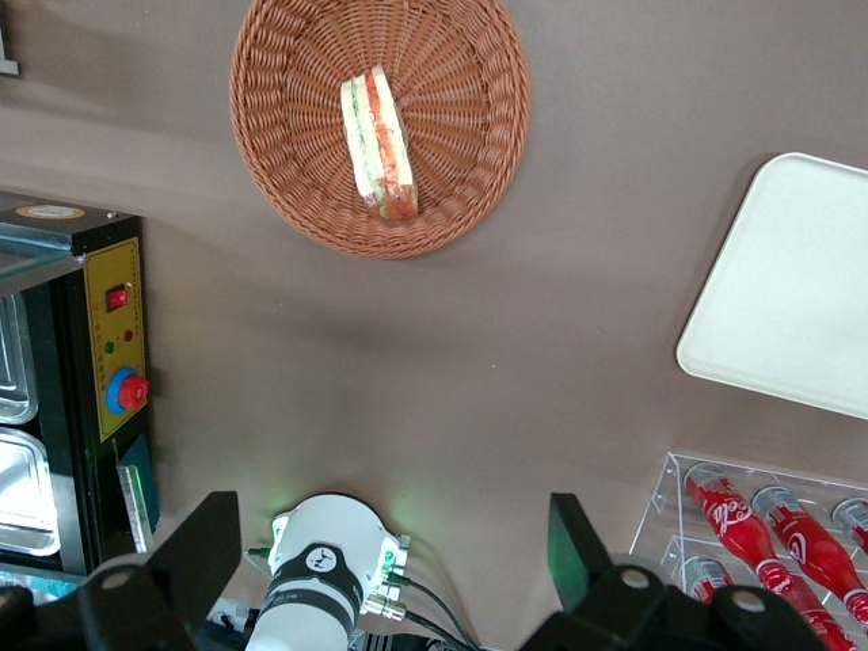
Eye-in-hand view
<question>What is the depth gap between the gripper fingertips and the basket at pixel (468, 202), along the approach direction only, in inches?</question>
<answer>16.5 in</answer>
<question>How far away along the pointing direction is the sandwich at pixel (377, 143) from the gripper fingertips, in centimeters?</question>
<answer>34.9 cm</answer>
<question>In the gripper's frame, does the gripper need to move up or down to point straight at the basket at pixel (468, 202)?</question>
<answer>up</answer>
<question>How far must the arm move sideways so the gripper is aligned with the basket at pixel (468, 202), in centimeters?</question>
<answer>4.7 cm right</answer>
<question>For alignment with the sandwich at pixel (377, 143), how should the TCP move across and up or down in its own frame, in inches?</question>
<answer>1.6 in left, 6.7 in up</answer>
